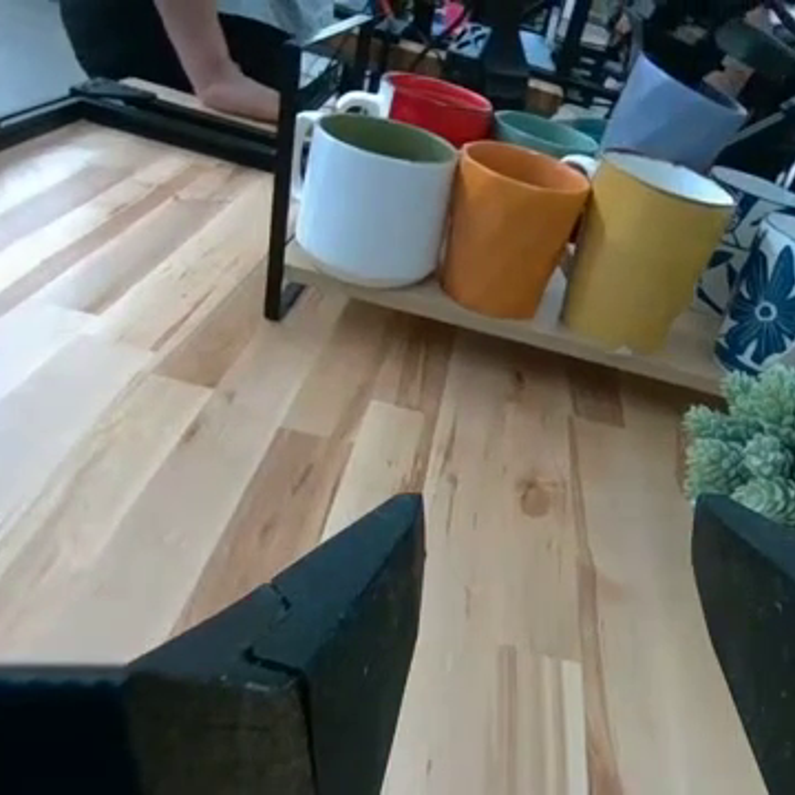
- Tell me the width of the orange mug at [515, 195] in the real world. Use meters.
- The orange mug at [515, 195]: about 0.077 m.
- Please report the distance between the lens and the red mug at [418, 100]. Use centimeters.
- Somewhere near 54.4 cm.
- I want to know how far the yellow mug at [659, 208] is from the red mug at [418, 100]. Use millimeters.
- Close to 220 mm.
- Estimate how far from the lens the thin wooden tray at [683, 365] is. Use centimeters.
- Depth: 51.9 cm.
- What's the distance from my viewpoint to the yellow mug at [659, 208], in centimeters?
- It's about 44.4 cm away.
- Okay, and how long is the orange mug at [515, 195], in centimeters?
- around 12.2 cm
